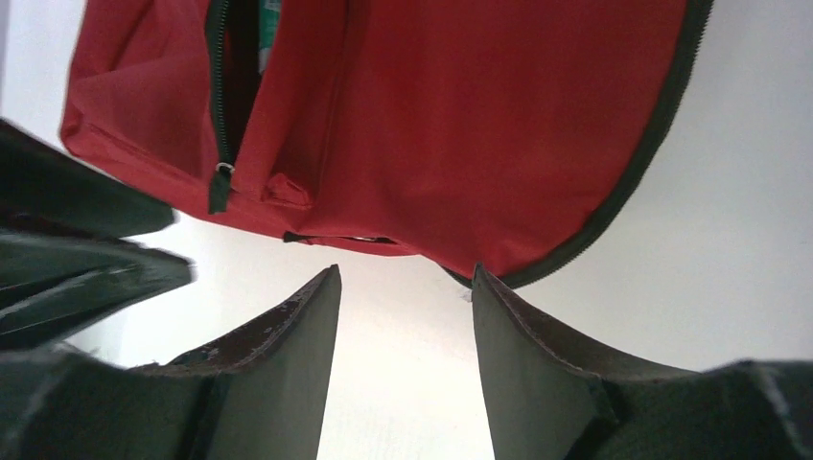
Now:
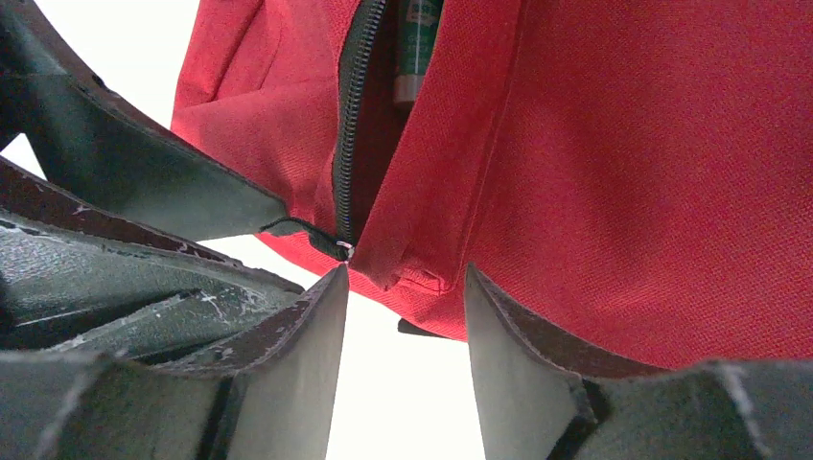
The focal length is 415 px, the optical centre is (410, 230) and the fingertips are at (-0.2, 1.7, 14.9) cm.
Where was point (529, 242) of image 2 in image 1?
[366, 156]
